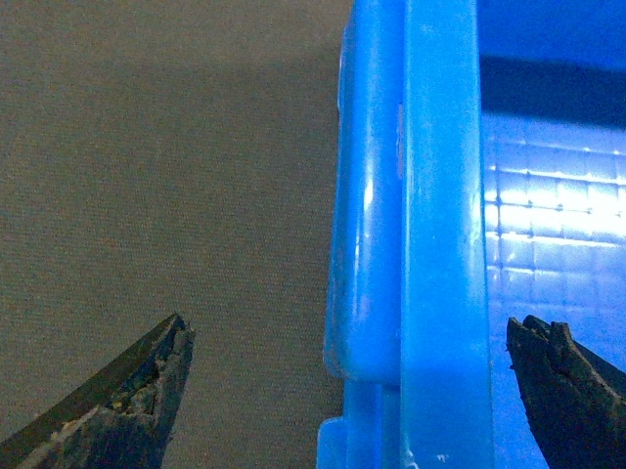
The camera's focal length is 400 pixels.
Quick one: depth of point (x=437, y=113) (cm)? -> 7.8 cm.
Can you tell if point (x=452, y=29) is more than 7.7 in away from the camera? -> No.
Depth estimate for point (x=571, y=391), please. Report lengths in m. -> 0.080 m.
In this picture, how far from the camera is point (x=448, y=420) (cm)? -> 6.8 cm.
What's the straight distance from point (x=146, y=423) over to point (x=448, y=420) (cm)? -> 5.7 cm.
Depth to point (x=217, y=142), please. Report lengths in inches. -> 9.8 in.
